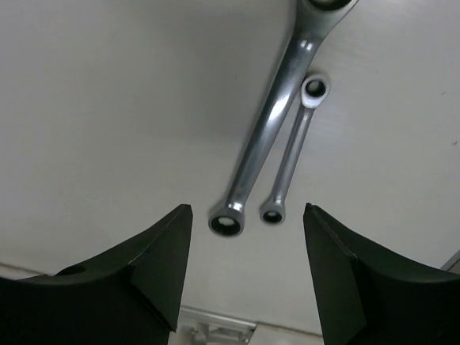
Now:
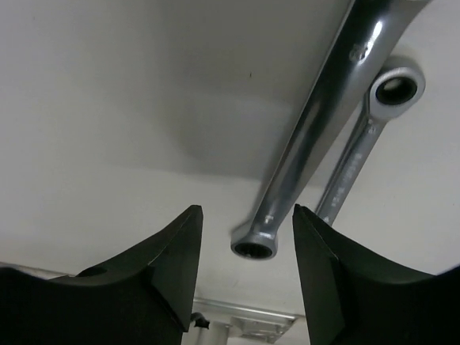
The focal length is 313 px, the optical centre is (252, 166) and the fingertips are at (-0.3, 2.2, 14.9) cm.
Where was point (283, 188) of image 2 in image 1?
[251, 161]
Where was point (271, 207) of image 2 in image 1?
[241, 179]
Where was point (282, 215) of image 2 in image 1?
[249, 186]
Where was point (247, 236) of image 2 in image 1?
[222, 209]
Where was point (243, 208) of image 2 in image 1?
[222, 184]
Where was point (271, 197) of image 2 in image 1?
[242, 170]
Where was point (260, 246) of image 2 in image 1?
[232, 221]
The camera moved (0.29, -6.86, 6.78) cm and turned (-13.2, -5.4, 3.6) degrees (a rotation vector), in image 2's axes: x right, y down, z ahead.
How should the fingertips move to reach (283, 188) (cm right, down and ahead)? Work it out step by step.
Match in image 1: (251, 161)
Lens distortion: small
With the camera's turn undone = (251, 161) rotated by (13.2, 5.4, -3.6) degrees = (278, 86)
Shift in y = 86 - 188 = -102 px
Pixels from centre = 86 - 166 = -80 px
Depth = (focal length · move down - pixels from centre · move ahead) / shift = (313 · (-6.86) - (-80) · 6.78) / (-102) = (-2147.18 - (-542.4)) / (-102) = -1604.78 / (-102) = 15.7 cm
Right of the camera = (x - centre x) · depth / focal length = (283 - 252) · 15.7 / 313 = 1.6 cm
Down from the camera = (y - centre y) · depth / focal length = (188 - 166) · 15.7 / 313 = 1.1 cm
From the fingertips = (right, down, depth) - fingertips = (1.6, 1.1, 15.7) - (-0.3, 2.2, 14.9) = (1.9, -1.1, 0.8) cm
Between the fingers? maybe
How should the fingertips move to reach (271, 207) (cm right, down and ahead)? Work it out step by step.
Match in image 1: (241, 179)
Lens distortion: small
With the camera's turn undone = (241, 179) rotated by (13.2, 5.4, -3.6) degrees = (269, 106)
Shift in y = 106 - 207 = -101 px
Pixels from centre = 106 - 166 = -60 px
Depth = (focal length · move down - pixels from centre · move ahead) / shift = (313 · (-6.86) - (-60) · 6.78) / (-101) = (-2147.18 - (-406.8)) / (-101) = -1740.38 / (-101) = 17.2 cm
Right of the camera = (x - centre x) · depth / focal length = (271 - 252) · 17.2 / 313 = 1.0 cm
Down from the camera = (y - centre y) · depth / focal length = (207 - 166) · 17.2 / 313 = 2.3 cm
From the fingertips = (right, down, depth) - fingertips = (1.0, 2.3, 17.2) - (-0.3, 2.2, 14.9) = (1.3, 0.1, 2.3) cm
Between the fingers? no
